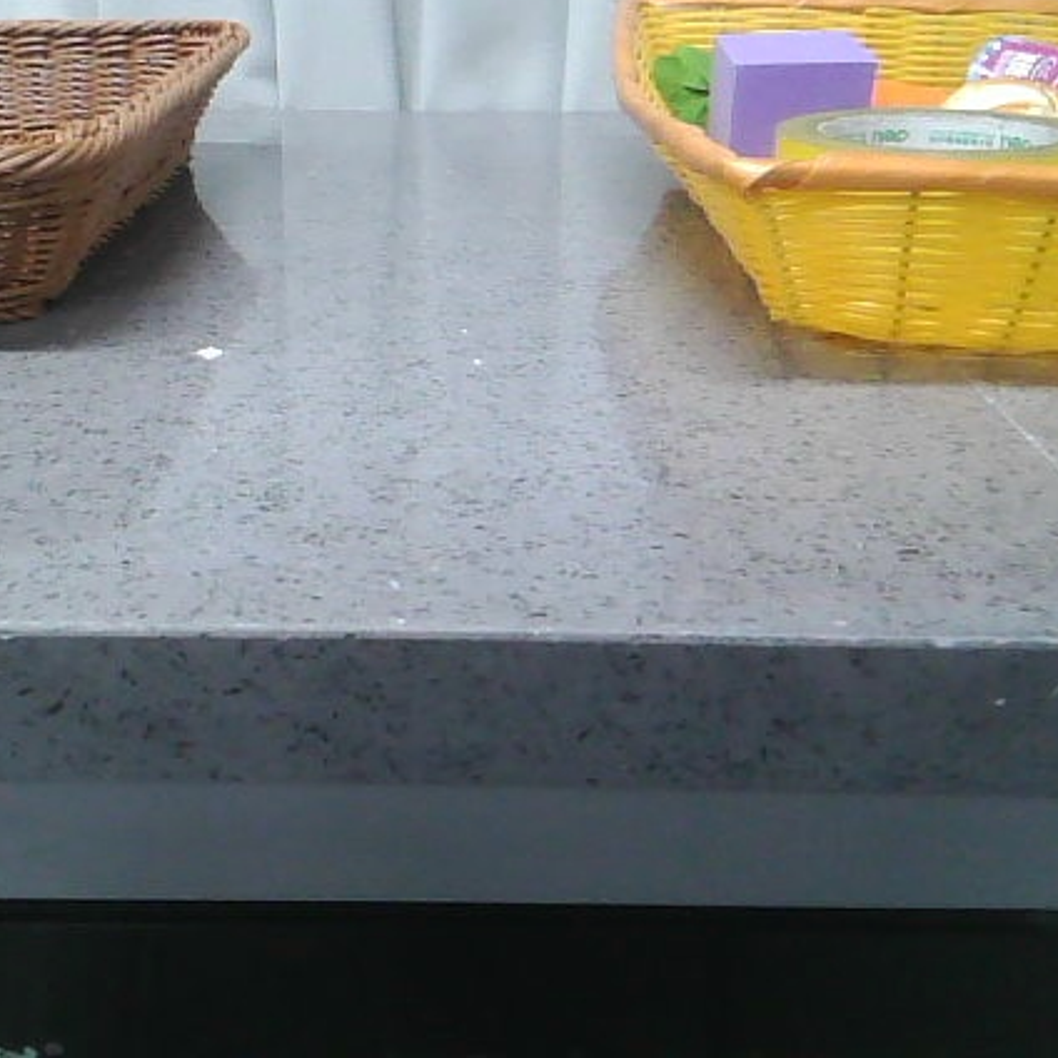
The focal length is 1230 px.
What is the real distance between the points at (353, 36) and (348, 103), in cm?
4.4
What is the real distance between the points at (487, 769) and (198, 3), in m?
0.677
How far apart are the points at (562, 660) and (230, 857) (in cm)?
10.4
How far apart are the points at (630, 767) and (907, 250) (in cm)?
18.3
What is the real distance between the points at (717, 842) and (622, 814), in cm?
2.5
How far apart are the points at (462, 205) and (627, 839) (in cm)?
62.3
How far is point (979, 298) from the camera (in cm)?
36.4
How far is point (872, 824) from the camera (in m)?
0.292
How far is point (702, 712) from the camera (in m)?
0.255
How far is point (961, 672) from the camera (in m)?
0.250
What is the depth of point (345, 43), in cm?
81.4
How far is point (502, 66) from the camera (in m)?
0.830
